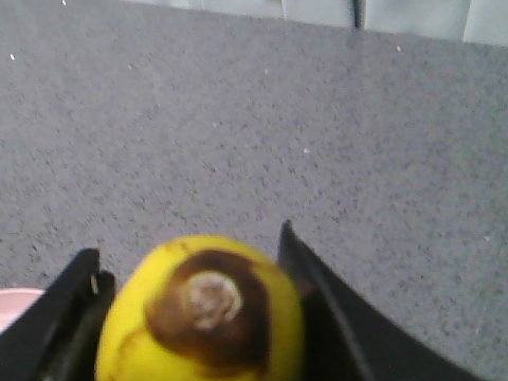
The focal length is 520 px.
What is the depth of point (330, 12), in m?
0.577
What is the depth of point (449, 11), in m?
0.515
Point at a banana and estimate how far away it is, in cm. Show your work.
Position in the image: (203, 328)
Opposite edges: (105, 321), (303, 321)
Span in pixels = 303 − 105 = 198 px
True span ≈ 3.2 cm
Distance from the camera = focal length × true span / span in pixels = 520 × 3.2 / 198 = 8.4 cm
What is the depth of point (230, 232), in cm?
40.5
